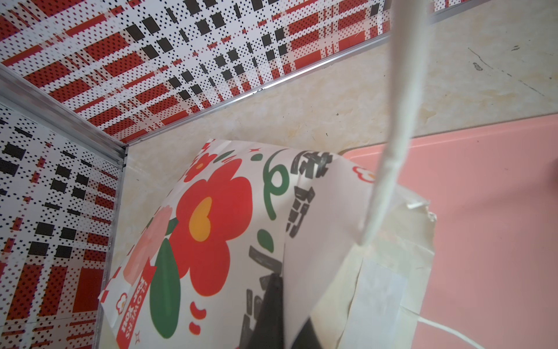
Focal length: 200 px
Question: Point column 266, row 17 — depth? (in inches) Just the number.
Answer: 15.3

Question: Tell me the distance between the camera and point column 445, row 224. (in inches) Just the number.
Answer: 10.1

Question: distance camera point column 96, row 10
(in inches) Just the number.
Answer: 12.0

